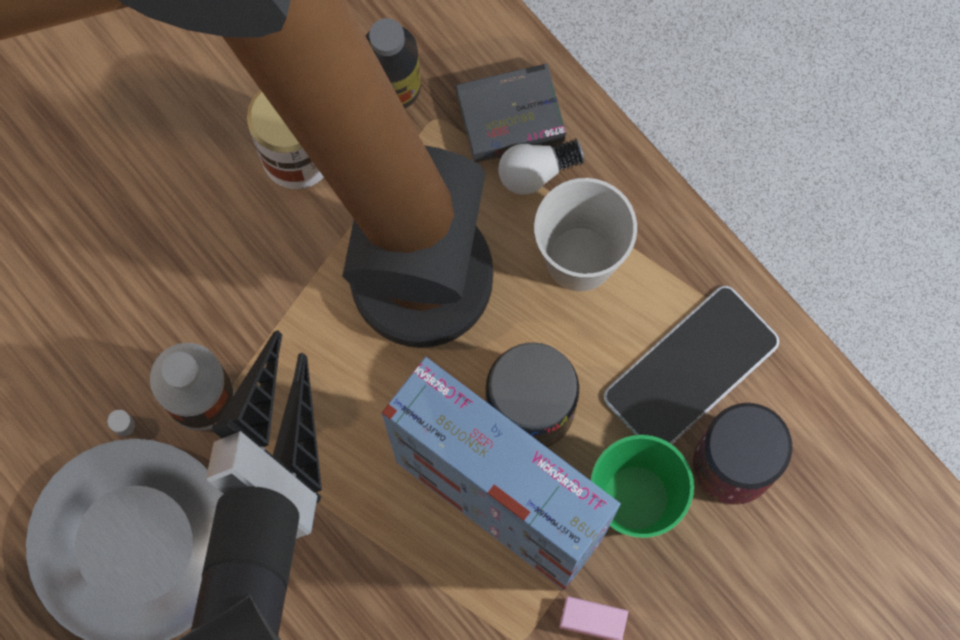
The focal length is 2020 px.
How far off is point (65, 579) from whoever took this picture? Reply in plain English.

I'd estimate 1.78 m.

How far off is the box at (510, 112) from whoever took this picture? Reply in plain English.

I'd estimate 1.85 m.

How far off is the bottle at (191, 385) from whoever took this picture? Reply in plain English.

I'd estimate 1.71 m.

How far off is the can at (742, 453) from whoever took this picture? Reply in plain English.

I'd estimate 1.70 m.

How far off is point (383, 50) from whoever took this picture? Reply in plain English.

I'd estimate 1.75 m.

